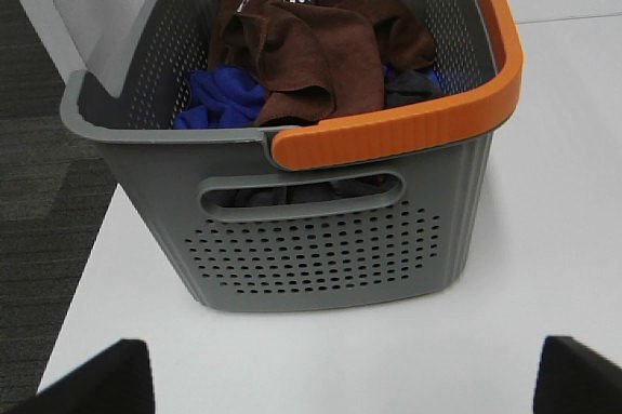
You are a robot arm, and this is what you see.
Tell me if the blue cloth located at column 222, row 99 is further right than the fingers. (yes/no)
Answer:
No
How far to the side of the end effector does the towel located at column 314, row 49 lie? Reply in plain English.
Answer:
The lateral move that lines the hand up with the towel located at column 314, row 49 is 2.0 centimeters left.
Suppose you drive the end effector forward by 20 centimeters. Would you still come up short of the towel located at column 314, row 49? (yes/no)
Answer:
Yes
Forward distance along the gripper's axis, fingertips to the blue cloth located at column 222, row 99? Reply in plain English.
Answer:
Ignoring sideways offset, the blue cloth located at column 222, row 99 is ahead of the fingertips along the gripper's axis by 38.9 centimeters.
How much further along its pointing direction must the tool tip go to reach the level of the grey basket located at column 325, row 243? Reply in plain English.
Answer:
The along-axis distance from the fingertips to the grey basket located at column 325, row 243 works out to 22.6 centimeters.
